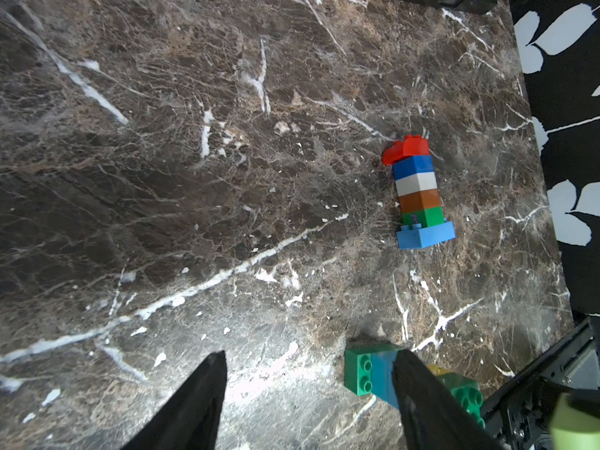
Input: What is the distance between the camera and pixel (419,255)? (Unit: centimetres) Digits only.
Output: 31.1
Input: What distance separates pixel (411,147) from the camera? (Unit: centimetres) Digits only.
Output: 27.9
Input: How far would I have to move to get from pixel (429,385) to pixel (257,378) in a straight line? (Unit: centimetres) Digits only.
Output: 16.6
